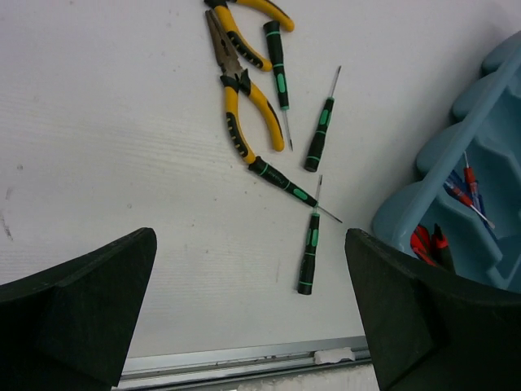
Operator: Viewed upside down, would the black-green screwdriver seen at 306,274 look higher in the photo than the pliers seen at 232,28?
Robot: yes
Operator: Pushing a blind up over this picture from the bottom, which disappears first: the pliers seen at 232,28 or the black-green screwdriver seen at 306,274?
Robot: the black-green screwdriver
